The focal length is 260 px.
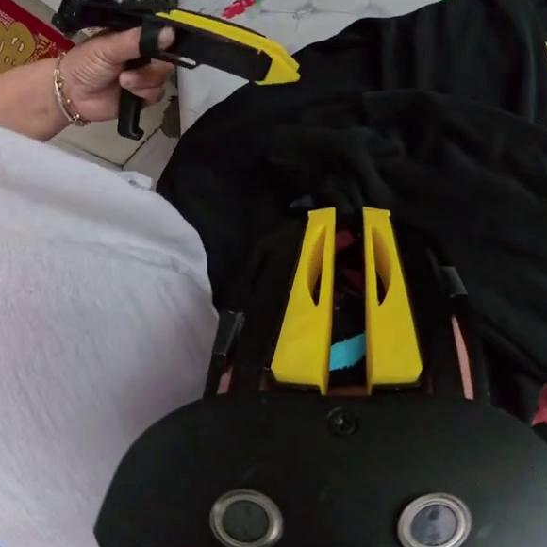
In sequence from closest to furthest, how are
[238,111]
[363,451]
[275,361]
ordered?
[363,451] → [275,361] → [238,111]

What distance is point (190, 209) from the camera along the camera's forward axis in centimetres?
30.4

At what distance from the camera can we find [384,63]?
0.195 m

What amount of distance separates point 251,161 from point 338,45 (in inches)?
7.08

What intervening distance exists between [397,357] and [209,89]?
1.466 ft

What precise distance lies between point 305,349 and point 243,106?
12.18 inches

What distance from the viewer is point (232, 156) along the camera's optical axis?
284 mm

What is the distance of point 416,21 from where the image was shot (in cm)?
17.2

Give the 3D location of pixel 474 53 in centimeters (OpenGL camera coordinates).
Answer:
(18.9, 21.0, -14.4)

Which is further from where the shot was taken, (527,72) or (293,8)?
(293,8)

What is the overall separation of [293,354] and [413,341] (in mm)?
32

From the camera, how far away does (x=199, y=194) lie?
0.986 feet

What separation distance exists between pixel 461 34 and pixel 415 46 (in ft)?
0.192

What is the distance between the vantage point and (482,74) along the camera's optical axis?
145mm

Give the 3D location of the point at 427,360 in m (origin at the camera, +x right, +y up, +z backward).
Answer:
(0.038, -0.024, -0.060)

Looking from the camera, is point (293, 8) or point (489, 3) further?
point (293, 8)

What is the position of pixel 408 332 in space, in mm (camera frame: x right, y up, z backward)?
(36, -17, -66)

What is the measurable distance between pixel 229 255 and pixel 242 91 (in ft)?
0.675

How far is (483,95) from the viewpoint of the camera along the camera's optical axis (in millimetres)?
148

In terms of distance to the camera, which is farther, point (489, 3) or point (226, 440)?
point (489, 3)

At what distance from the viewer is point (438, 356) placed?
59mm

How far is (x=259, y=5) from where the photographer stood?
338 mm

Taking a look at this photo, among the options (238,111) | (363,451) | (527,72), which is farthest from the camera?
(238,111)
